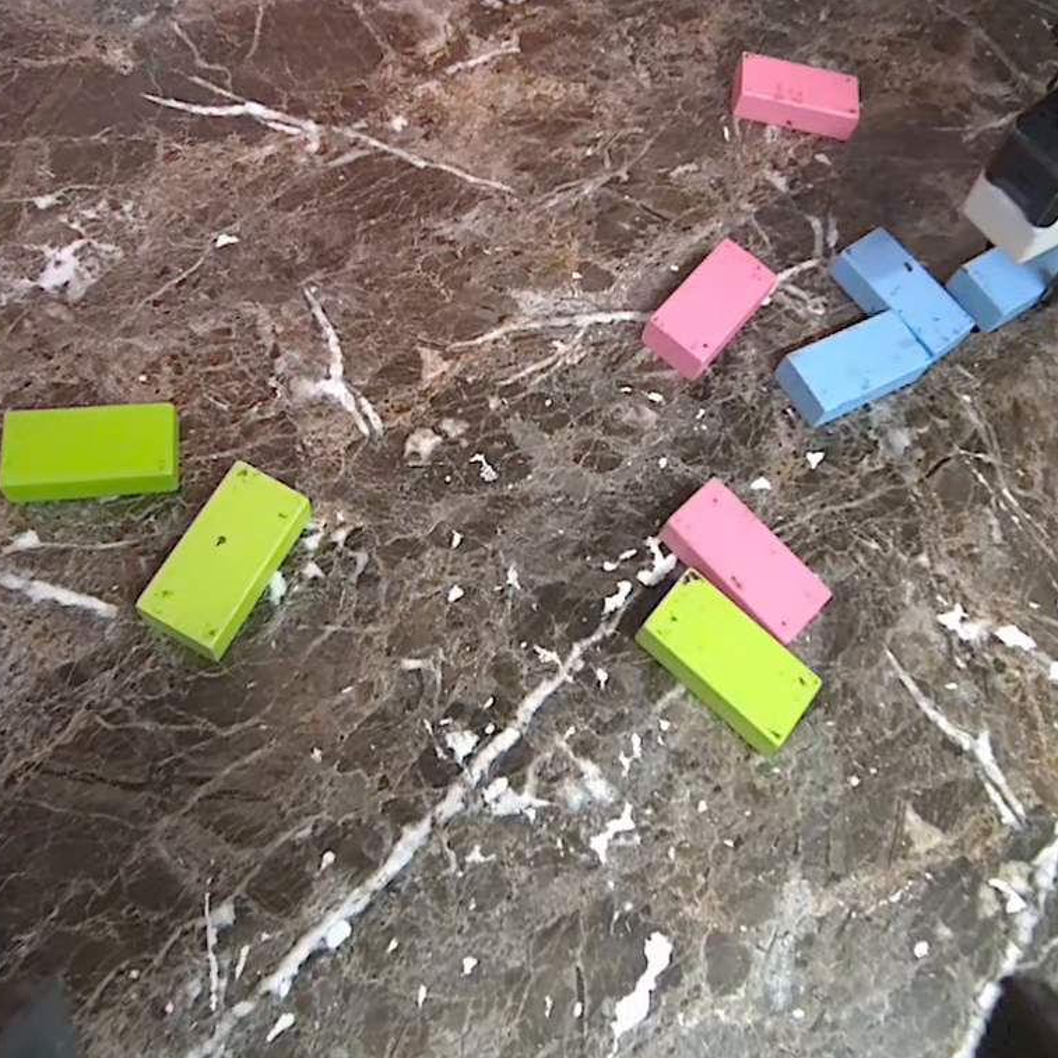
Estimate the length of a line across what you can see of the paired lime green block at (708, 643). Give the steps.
Actual span ≈ 6.1 cm
Edges: (661, 601), (797, 722)
Span in the image = sqrt((797 - 661)^2 + (722 - 601)^2) = 182 px
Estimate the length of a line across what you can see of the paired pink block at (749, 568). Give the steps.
Actual span ≈ 6.0 cm
Edges: (685, 505), (806, 625)
Span in the image = sqrt((806 - 685)^2 + (625 - 505)^2) = 170 px
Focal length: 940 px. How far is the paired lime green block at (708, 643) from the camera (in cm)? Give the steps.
Distance from the camera = focal length * actual span / span in the image = 940 * 6.1 / 182 = 31.5 cm
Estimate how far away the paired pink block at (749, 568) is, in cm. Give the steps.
Distance from the camera = focal length * actual span / span in the image = 940 * 6.0 / 170 = 33.2 cm
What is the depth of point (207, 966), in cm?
28.4
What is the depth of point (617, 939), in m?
0.303
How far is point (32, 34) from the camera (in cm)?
43.2
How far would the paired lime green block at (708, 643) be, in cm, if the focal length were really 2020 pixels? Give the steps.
Distance from the camera = focal length * actual span / span in the image = 2020 * 6.1 / 182 = 67.7 cm
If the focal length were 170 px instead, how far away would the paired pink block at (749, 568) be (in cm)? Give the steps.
Distance from the camera = focal length * actual span / span in the image = 170 * 6.0 / 170 = 6.0 cm
